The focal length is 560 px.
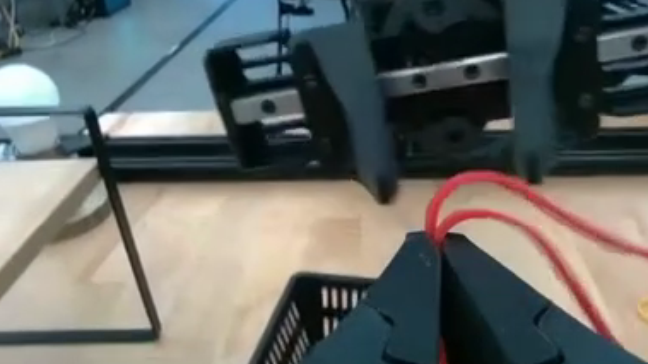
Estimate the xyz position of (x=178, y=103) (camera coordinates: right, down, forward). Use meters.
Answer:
(-0.756, -0.417, 2.995)

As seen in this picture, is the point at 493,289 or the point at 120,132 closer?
the point at 493,289

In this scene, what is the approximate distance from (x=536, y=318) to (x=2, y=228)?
0.29 metres

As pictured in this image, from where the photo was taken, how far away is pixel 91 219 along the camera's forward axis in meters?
0.55

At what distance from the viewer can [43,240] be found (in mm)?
296

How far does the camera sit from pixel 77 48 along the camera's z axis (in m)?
3.93

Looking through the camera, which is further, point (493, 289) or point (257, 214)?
point (257, 214)

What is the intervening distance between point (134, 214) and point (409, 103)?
420mm

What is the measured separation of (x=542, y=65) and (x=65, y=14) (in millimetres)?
4766

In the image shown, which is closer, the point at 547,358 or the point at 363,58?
the point at 547,358

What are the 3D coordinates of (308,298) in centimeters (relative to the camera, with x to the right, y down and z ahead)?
(-0.9, 7.8, 37.9)

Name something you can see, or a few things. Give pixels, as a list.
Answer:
- red rubber band [566, 234]

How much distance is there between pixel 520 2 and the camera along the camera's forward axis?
0.17 metres

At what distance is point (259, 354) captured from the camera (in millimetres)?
325

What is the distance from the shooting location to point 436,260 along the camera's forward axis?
9.2 centimetres

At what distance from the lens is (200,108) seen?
113.96 inches

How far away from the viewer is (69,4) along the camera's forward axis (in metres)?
4.35
